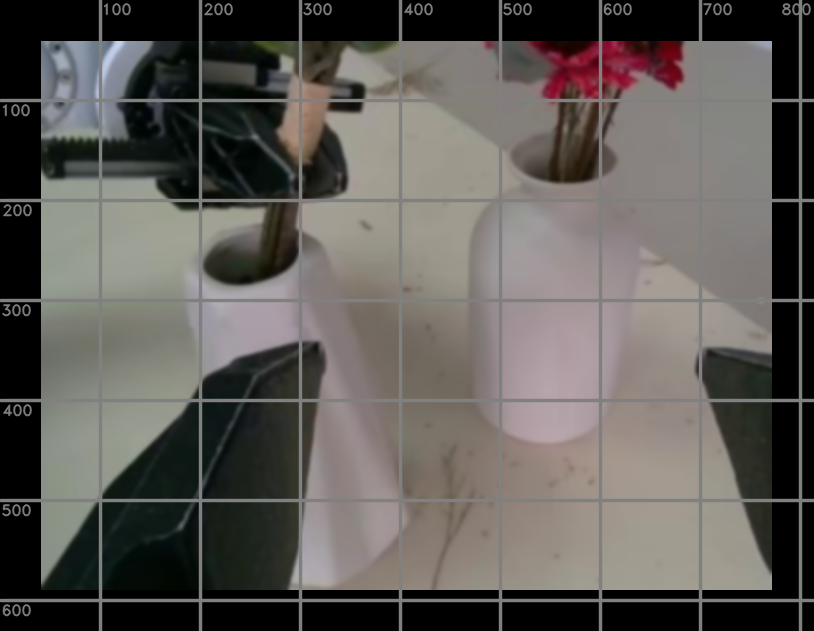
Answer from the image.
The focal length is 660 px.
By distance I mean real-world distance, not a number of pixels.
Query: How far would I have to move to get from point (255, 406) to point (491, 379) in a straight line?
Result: around 24.7 centimetres
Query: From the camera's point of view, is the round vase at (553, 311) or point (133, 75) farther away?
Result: the round vase at (553, 311)
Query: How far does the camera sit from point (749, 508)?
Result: around 8.7 centimetres
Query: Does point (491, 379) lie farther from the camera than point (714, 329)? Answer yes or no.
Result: no
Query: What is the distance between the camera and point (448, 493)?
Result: around 31.2 centimetres
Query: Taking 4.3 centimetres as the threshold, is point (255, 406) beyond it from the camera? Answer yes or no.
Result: yes
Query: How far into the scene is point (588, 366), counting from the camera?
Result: around 29.9 centimetres
